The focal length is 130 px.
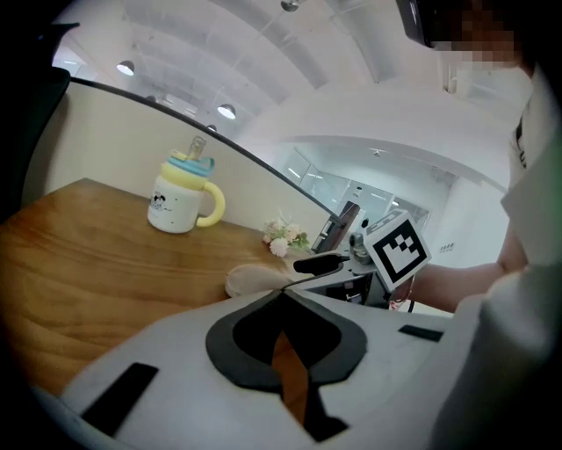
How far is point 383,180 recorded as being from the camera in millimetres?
2655

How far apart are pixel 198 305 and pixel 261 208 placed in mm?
463

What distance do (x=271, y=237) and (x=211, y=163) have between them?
12.17 inches

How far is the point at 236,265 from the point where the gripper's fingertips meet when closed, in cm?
20.6

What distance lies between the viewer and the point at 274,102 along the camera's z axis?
2975mm

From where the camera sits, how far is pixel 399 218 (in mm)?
114

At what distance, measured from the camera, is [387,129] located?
1.171 metres

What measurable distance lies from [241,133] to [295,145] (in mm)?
2657

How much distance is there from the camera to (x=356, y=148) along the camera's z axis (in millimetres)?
2987

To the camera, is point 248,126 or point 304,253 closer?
point 304,253

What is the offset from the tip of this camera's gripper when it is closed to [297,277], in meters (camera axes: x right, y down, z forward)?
(0.036, 0.100, 0.260)

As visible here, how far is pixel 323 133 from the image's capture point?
1.881 meters

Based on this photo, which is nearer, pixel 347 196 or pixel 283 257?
pixel 283 257

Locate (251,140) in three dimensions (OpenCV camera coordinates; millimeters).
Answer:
(-960, -2672, 3711)

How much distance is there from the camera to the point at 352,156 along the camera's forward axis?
10.244 feet

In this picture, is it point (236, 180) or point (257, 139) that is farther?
point (257, 139)

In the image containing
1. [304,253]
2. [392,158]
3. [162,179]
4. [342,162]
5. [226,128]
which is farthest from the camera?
[226,128]

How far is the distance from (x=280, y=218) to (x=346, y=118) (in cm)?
224.3

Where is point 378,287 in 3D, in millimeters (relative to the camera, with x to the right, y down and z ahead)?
(105, 69, 119)

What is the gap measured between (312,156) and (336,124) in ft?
6.530

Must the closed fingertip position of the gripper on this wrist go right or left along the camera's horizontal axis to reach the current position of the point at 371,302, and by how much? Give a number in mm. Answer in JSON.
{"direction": "right", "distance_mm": 94}

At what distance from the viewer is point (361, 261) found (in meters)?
0.144

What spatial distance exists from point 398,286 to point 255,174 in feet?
1.722

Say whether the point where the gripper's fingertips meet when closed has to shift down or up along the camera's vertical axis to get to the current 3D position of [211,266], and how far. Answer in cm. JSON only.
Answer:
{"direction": "down", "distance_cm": 2.8}

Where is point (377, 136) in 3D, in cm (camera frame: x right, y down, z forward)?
(119.1, -110.6, 126.6)

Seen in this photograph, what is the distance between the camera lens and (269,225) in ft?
1.600

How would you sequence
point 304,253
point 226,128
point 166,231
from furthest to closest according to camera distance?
point 226,128 > point 304,253 > point 166,231
